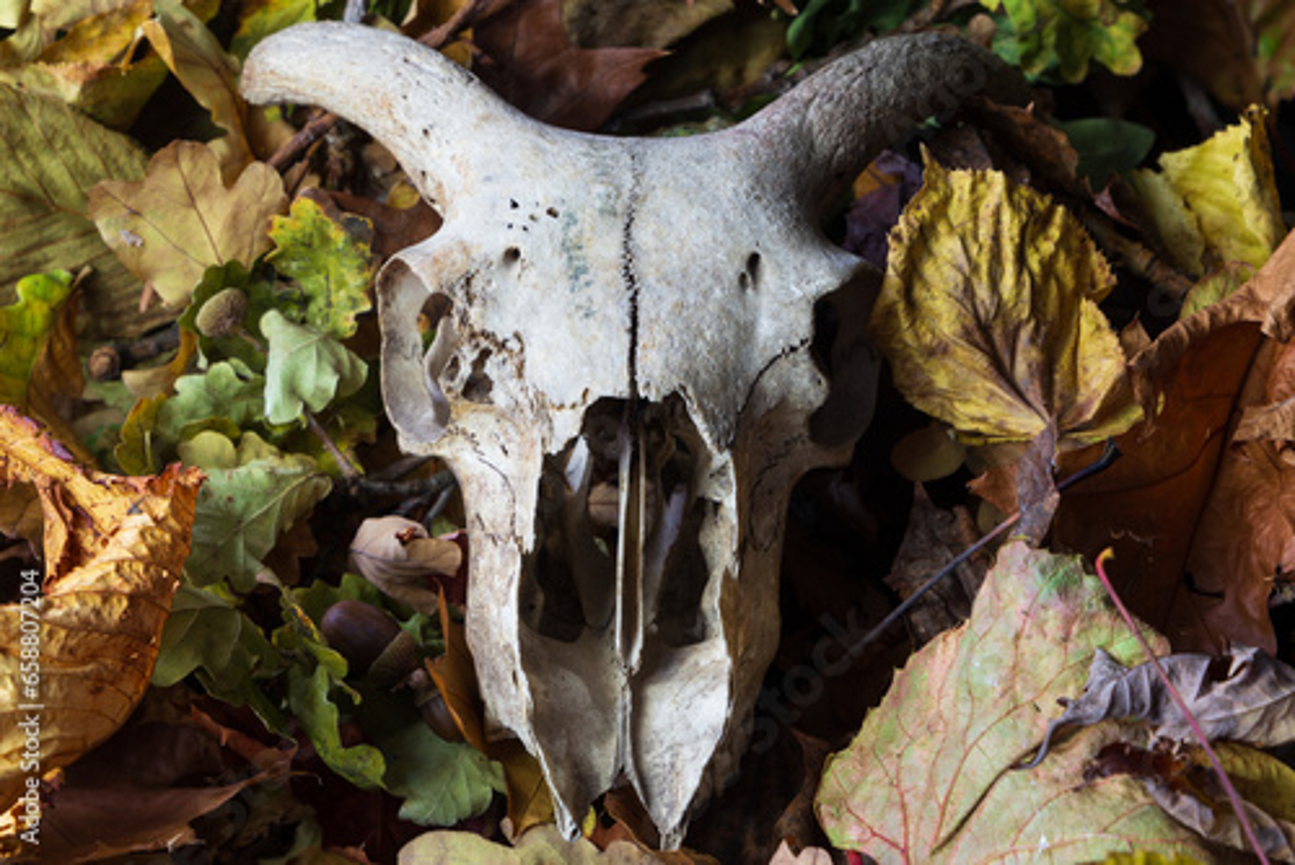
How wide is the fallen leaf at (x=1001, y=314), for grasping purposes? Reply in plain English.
To fit around the fallen leaf at (x=1001, y=314), the fingers should spread 2.9in.

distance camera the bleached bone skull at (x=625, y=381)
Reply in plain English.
The distance from the camera to the bleached bone skull at (x=625, y=381) is 21.3in.

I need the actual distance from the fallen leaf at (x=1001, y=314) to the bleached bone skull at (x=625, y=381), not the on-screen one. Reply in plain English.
The vector from the fallen leaf at (x=1001, y=314) to the bleached bone skull at (x=625, y=381) has a length of 5.3in.

